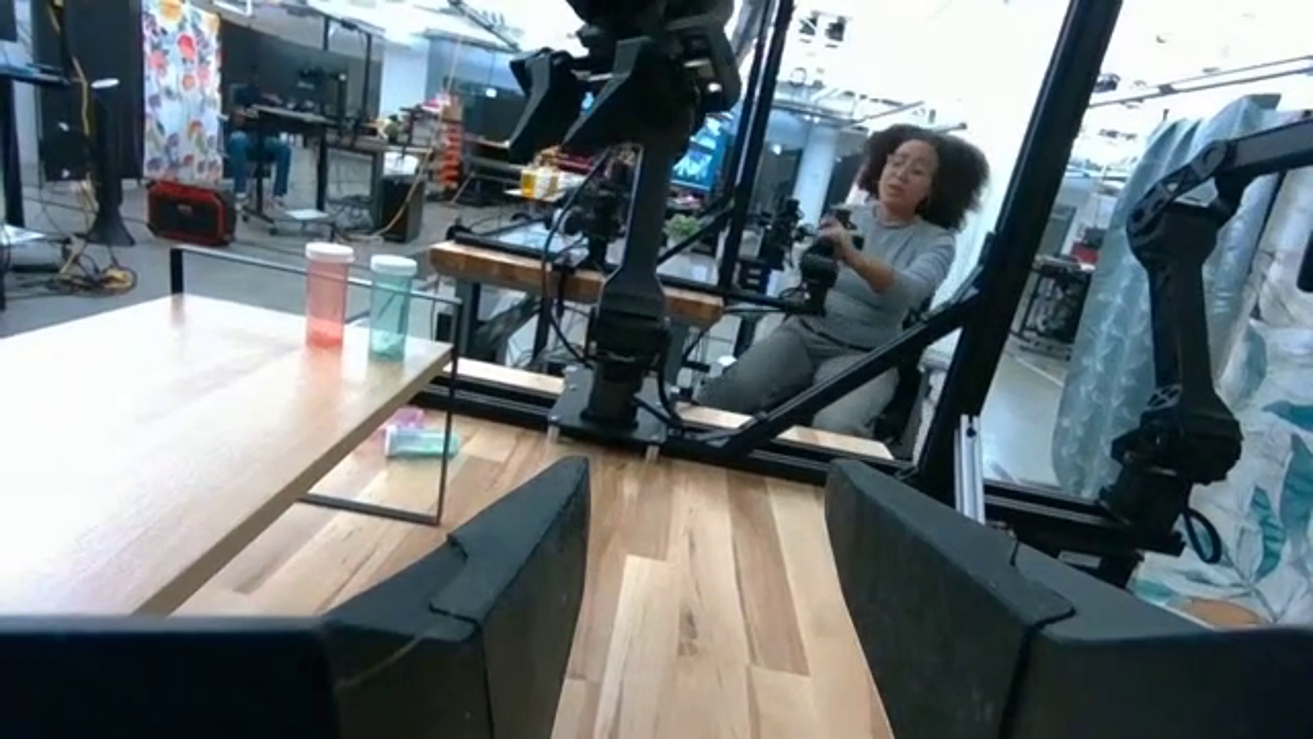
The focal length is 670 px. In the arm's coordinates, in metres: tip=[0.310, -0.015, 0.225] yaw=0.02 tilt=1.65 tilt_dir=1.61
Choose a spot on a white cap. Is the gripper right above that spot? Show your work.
White cap: pixel (325, 253)
Where the gripper would land: below the image
Error right in the image: about -0.212 m
Error up in the image: about 0.298 m
Image right, in the arm's axes = (cos(yaw), sin(yaw)) = (cos(0.02), sin(0.02)) = (1.000, 0.020)
Image up, in the arm's axes = (-sin(yaw), cos(yaw)) = (-0.020, 1.000)
Move = error right * image right + error up * image up = -0.212 * (1.000, 0.020) + 0.298 * (-0.020, 1.000) = (-0.218, 0.294) m
New position = tip + move = (0.310, -0.015) + (-0.218, 0.294) = (0.092, 0.279) m
Distance to move = sqrt((-0.218)^2 + 0.294^2) = 0.366 m
Lined up (within 0.02 m)? 0.366 >= 0.02, so no
